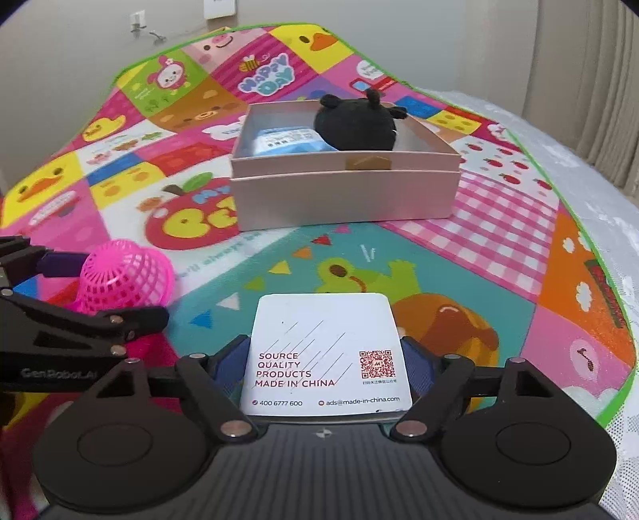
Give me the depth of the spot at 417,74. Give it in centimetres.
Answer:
That's 103.9cm.
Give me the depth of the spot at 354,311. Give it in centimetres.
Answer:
Estimated at 14.7cm.
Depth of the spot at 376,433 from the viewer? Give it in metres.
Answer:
About 0.056m.
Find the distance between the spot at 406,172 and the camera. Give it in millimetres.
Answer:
About 233mm from the camera.
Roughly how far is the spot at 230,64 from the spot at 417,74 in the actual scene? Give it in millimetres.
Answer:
Looks like 843mm.
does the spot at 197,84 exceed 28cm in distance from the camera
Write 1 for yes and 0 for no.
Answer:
1
